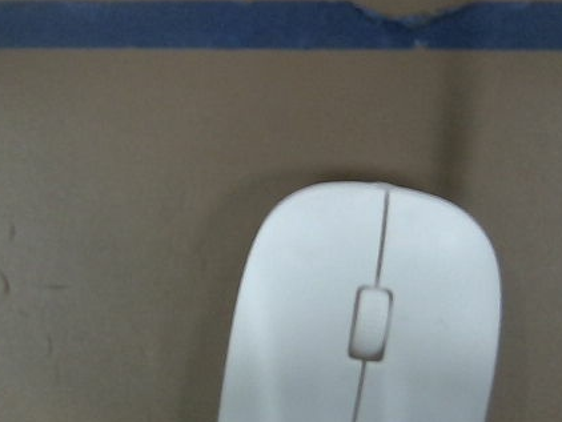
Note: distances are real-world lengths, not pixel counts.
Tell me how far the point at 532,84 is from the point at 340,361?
7.4 cm

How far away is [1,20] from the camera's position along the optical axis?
0.453 feet

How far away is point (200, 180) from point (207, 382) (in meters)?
0.05

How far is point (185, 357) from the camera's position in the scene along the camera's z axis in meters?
0.16

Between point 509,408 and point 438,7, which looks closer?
point 438,7

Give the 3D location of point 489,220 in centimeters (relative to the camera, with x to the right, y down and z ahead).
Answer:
(4.9, 0.2, 14.3)

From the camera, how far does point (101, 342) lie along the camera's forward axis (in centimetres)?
15.7

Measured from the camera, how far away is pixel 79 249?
0.494ft

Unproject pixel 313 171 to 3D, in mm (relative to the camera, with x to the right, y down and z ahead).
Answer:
(8, -9, 143)

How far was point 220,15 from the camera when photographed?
13.5cm

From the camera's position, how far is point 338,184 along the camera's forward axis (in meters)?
0.13

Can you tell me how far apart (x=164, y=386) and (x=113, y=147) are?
0.204 ft

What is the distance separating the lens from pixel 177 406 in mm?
160

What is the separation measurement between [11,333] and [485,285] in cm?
11.6

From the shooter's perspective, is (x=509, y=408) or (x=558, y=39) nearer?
(x=558, y=39)

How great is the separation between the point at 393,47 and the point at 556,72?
36 mm

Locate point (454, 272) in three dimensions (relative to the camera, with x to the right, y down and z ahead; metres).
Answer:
(0.037, 0.013, 0.130)

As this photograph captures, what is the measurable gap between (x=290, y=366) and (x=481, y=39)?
8.2 cm

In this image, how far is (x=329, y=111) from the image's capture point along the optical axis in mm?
139

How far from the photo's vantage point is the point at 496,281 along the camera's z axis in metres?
0.13
